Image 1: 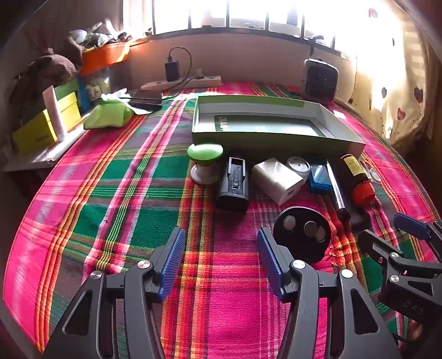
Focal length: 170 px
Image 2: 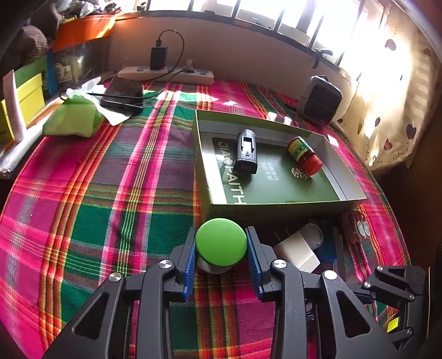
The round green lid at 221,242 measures 3 centimetres across.
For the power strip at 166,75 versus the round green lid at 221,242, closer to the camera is the round green lid.
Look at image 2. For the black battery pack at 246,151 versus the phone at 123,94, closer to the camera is the black battery pack.
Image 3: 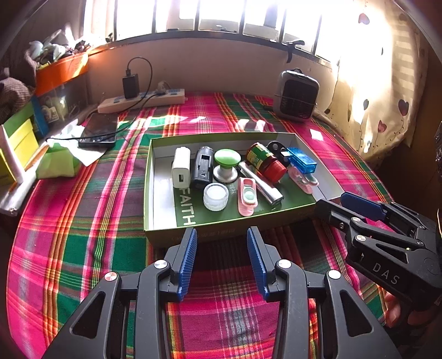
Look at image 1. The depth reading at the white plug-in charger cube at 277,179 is 14 centimetres.
